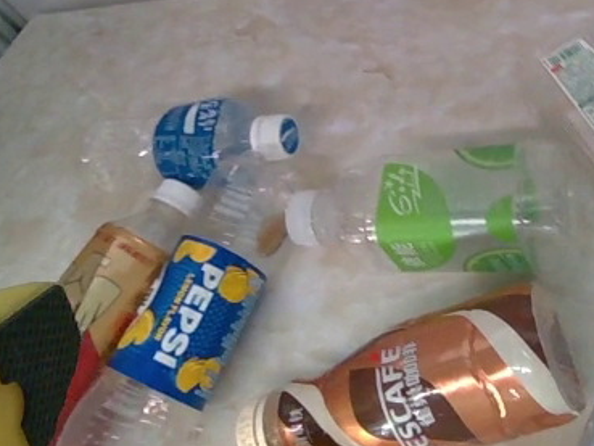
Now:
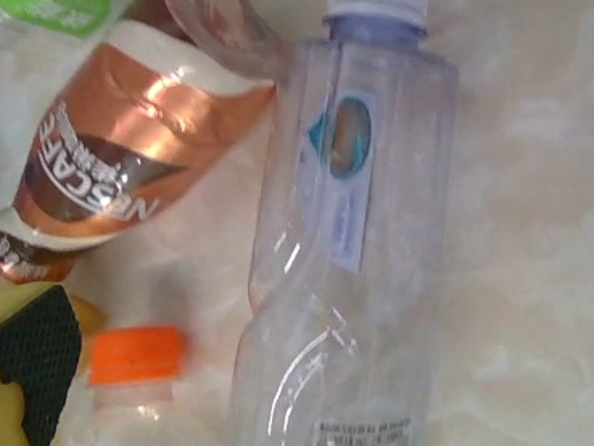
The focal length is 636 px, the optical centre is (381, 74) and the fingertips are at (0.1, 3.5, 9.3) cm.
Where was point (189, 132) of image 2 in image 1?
[502, 419]
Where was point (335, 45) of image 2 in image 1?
out of view
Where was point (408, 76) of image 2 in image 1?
out of view
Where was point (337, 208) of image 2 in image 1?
out of view
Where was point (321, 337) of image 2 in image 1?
out of view
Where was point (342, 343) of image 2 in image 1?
out of view
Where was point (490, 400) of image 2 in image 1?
out of view
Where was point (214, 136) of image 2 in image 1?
[515, 430]
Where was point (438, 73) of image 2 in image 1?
out of view
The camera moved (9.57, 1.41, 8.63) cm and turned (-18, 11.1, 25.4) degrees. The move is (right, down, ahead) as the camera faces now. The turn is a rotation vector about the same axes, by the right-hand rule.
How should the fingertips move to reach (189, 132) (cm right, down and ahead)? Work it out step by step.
In image 1: (502, 419)
Lens distortion: small
Corrected for the turn = (502, 419) rotated by (18, -11.1, -25.4) degrees = (453, 143)
Disparity in x = 453 − 189 = 264 px
Pixels from centre = 453 − 381 = 72 px
Depth = (focal length × move right − pixels from centre × move ahead) / disparity = (636 × 9.57 − 72 × 8.63) / 264 = (6086.52 − 621.36) / 264 = 5465.16 / 264 = 20.7 cm
Right of the camera = (x − centre x) × depth / focal length = (189 − 381) × 20.7 / 636 = -6.2 cm
Down from the camera = (y − centre y) × depth / focal length = (132 − 74) × 20.7 / 636 = 1.9 cm
From the fingertips = (right, down, depth) − fingertips = (-6.2, 1.9, 20.7) − (0.1, 3.5, 9.3) = (-6.3, -1.6, 11.4) cm
Between the fingers? no
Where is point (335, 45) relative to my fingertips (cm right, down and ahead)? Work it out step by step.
In image 1: out of view, so can't triangulate
Estimated depth ≈ 19.1 cm
Right of the camera = (x − centre x) × depth / focal length = (335 − 381) × 19.1 / 636 = -1.4 cm
Down from the camera = (y − centre y) × depth / focal length = (45 − 74) × 19.1 / 636 = -0.9 cm
From the fingertips = (right, down, depth) − fingertips = (-1.4, -0.9, 19.1) − (0.1, 3.5, 9.3) = (-1.5, -4.4, 9.8) cm
Between the fingers? no
